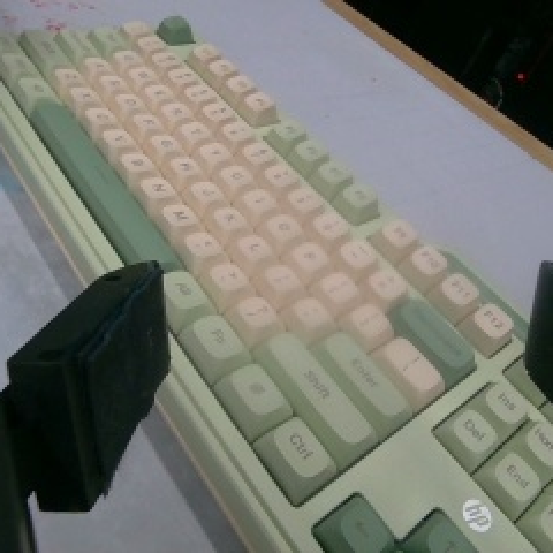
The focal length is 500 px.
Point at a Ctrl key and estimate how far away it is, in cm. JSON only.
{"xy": [296, 459], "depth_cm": 15.1}
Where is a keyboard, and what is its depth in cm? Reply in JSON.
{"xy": [379, 438], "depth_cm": 16.9}
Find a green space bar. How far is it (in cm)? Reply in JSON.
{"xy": [134, 236], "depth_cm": 19.4}
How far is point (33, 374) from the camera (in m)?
0.06
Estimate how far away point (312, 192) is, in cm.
23.7
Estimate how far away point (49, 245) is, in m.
0.21
